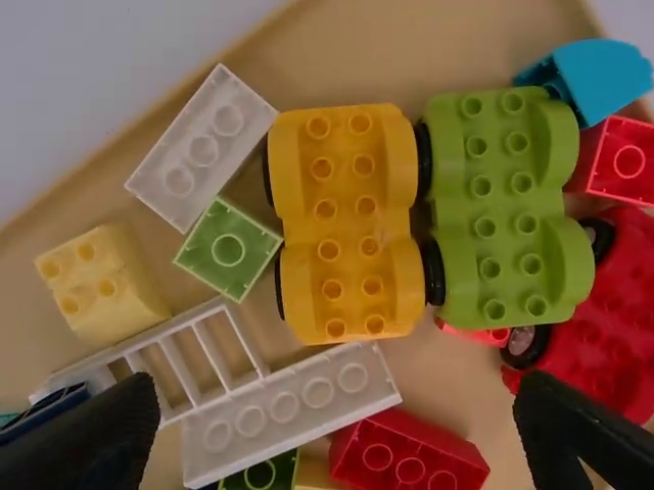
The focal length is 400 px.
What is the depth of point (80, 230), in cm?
18.0
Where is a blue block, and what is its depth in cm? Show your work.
Pixel: (598, 81)
Edges: (565, 45), (609, 115)
Apparent size = √((609 - 565)² + (115 - 45)²) = 83 px
Physical size ≈ 3.2 cm
Distance = focal length · physical size / apparent size = 400 · 3.2 / 83 = 15.4 cm
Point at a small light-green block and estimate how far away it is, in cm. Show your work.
Pixel: (227, 248)
Edges: (193, 227), (262, 272)
Apparent size = √((262 - 193)² + (272 - 227)²) = 82 px
Physical size ≈ 3.3 cm
Distance = focal length · physical size / apparent size = 400 · 3.3 / 82 = 16.1 cm
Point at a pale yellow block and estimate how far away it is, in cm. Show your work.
Pixel: (98, 285)
Edges: (77, 236), (127, 337)
Apparent size = √((127 - 77)² + (337 - 236)²) = 113 px
Physical size ≈ 4.9 cm
Distance = focal length · physical size / apparent size = 400 · 4.9 / 113 = 17.3 cm
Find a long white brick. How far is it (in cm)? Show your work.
Pixel: (297, 409)
Edges: (183, 452), (387, 367)
Apparent size = √((387 - 183)² + (452 - 367)²) = 221 px
Physical size ≈ 9.7 cm
Distance = focal length · physical size / apparent size = 400 · 9.7 / 221 = 17.6 cm
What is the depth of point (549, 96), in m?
0.161
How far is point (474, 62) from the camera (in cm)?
17.6
